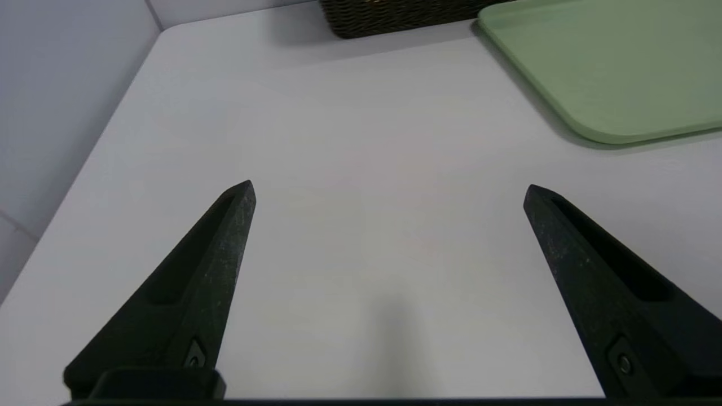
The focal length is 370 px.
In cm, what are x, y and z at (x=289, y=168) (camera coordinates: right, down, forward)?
(-5.8, -3.1, 30.1)

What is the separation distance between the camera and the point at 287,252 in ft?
0.799

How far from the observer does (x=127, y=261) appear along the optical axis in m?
0.254

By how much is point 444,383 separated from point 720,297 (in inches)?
6.09

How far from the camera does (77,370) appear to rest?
0.061 metres

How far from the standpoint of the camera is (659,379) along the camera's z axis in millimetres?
68

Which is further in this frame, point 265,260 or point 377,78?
point 377,78

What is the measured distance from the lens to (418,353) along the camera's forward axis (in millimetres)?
190

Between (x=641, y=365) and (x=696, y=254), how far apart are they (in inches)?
7.71

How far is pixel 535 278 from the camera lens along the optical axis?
0.691ft

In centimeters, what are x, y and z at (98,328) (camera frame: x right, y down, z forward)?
(-16.1, 7.6, 22.1)

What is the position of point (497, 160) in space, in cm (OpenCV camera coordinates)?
(10.5, -3.4, 27.9)

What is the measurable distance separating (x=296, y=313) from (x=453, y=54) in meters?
0.322

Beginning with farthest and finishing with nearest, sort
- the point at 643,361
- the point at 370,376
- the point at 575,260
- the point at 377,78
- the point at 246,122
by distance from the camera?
the point at 377,78
the point at 246,122
the point at 370,376
the point at 575,260
the point at 643,361

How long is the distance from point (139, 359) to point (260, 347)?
5.88 inches

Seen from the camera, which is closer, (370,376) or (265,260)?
(370,376)

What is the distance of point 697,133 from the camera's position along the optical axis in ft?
0.900

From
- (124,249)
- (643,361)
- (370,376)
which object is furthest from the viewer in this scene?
(124,249)

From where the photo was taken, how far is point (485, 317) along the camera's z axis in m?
0.199

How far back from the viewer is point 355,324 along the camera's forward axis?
20.5 centimetres

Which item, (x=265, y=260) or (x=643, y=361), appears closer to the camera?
(x=643, y=361)

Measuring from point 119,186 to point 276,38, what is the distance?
28.0cm

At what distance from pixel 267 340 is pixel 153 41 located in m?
0.517
